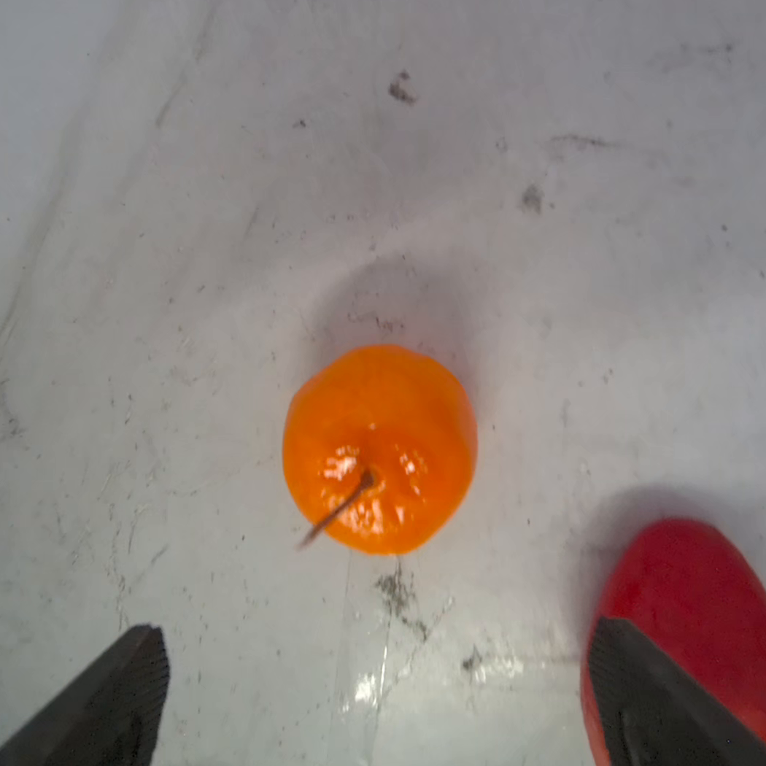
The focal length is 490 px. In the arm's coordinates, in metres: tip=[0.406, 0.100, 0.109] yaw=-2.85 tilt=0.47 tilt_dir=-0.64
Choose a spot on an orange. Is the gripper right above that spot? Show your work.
Orange: at (378, 415)
Spot straight below the gripper: (418, 534)
Error right in the picture ≈ -0.011 m
Error up in the picture ≈ 0.034 m
Picture right, in the arm's axes = (cos(yaw), sin(yaw)) = (cos(-2.85), sin(-2.85)) = (-0.958, -0.287)
Picture up, in the arm's axes = (-sin(yaw), cos(yaw)) = (0.287, -0.958)
Move = error right * picture right + error up * picture up = -0.011 * (-0.958, -0.287) + 0.034 * (0.287, -0.958) = (0.020, -0.029) m
New position = tip + move = (0.406, 0.100) + (0.020, -0.029) = (0.426, 0.071) m
Distance to move = sqrt(0.020^2 + (-0.029)^2) = 0.035 m
Lined up (within 0.02 m)? 0.035 >= 0.02, so no
